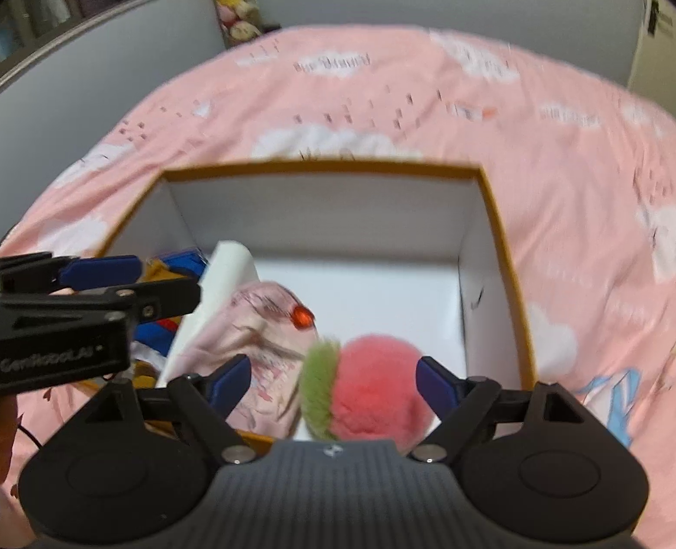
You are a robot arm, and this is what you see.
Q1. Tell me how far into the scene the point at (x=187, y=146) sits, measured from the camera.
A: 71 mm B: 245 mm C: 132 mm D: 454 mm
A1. D

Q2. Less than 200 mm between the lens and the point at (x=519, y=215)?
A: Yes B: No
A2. B

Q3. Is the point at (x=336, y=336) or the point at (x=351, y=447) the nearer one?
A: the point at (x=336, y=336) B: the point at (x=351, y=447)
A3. B

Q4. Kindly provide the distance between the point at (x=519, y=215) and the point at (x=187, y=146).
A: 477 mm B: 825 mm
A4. A

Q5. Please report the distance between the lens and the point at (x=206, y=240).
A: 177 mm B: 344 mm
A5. B

